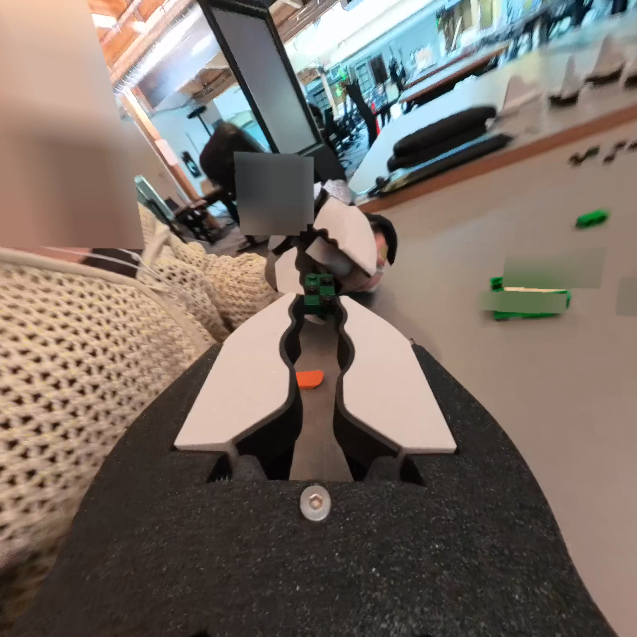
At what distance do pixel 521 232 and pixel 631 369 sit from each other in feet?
0.55

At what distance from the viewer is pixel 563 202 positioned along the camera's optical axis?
10.47 inches

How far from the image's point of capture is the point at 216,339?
33.1 cm

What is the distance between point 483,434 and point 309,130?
2.700ft

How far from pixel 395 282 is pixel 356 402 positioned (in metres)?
0.23

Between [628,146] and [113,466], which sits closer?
[113,466]

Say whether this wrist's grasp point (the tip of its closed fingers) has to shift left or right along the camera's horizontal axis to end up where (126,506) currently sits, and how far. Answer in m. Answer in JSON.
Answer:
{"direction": "left", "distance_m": 0.037}

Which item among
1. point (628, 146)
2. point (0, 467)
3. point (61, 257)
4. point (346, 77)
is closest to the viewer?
point (0, 467)

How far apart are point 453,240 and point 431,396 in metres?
0.28

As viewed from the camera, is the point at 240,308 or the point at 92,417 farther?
the point at 240,308

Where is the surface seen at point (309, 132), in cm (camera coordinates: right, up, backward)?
(-2.5, 48.5, -69.8)

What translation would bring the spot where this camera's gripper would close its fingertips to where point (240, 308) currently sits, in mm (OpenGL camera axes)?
(-101, 3, -200)

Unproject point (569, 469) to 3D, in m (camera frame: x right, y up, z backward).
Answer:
(0.112, -0.067, -0.119)

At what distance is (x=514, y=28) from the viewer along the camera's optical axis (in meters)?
4.01

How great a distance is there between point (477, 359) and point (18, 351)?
10.73 inches

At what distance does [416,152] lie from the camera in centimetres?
52.3

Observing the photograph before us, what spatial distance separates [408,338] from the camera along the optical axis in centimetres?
21.8

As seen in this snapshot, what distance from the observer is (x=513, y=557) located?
0.04m

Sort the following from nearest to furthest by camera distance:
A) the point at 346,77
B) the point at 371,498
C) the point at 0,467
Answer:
the point at 371,498
the point at 0,467
the point at 346,77

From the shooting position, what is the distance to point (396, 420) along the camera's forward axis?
0.07 metres

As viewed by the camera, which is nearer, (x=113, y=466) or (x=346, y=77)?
(x=113, y=466)

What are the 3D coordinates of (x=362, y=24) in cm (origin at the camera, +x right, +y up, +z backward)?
(77.8, 515.8, -469.3)

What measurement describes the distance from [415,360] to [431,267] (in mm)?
222

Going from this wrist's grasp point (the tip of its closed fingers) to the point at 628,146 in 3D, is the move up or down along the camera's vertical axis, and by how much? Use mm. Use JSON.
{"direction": "up", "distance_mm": 174}

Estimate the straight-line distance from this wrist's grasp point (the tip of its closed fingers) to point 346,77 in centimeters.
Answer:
635.0

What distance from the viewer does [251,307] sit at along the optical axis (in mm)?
336

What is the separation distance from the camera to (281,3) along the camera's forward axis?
4787 mm
